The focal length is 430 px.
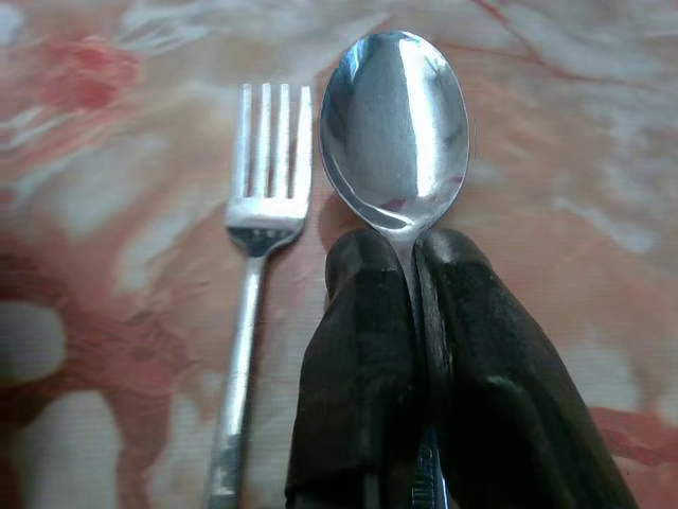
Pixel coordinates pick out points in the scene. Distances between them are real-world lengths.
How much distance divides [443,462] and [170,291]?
0.08 meters

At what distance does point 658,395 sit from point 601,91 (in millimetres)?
112

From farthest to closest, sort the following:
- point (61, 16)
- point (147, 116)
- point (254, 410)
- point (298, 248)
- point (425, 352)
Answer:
point (61, 16) → point (147, 116) → point (298, 248) → point (254, 410) → point (425, 352)

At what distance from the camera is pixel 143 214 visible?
0.406ft

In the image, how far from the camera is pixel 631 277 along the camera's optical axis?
0.372ft

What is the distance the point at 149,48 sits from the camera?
0.562ft

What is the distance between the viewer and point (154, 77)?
16.1cm

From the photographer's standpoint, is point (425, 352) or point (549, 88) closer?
point (425, 352)

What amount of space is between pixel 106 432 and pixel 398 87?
0.11m

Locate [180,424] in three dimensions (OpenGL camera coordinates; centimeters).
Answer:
(-3.4, -3.8, -9.2)

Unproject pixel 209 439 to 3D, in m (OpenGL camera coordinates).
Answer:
(-0.027, -0.040, -0.090)

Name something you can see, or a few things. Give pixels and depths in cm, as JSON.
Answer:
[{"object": "steel spoon", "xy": [394, 128], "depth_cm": 11.9}, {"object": "fork", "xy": [254, 244], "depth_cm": 11.3}]

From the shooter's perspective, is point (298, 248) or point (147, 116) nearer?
point (298, 248)

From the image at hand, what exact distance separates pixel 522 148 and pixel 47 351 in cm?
14.4

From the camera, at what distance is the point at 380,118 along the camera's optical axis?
119mm

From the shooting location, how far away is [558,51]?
170 mm

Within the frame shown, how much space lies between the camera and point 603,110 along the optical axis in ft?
0.49

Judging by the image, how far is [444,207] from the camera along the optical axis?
0.12 m
